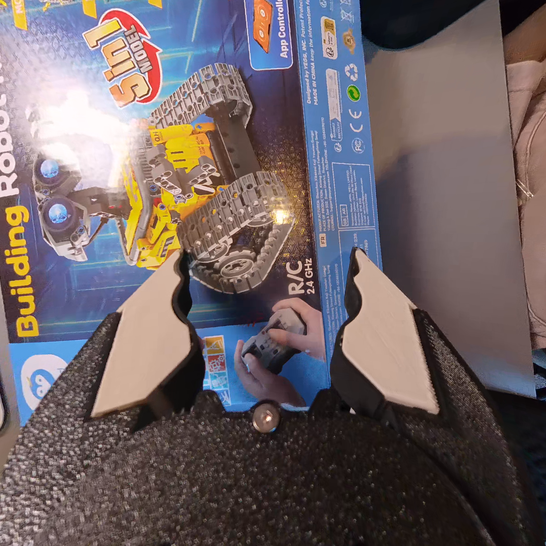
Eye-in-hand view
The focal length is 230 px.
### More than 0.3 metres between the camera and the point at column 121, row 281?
No

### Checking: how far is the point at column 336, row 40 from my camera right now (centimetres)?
14.9 centimetres

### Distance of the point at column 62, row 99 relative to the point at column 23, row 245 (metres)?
0.096 metres

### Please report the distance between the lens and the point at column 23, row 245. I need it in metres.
0.149 metres

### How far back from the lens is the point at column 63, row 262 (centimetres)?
14.9 centimetres

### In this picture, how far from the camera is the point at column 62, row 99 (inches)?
5.7 inches

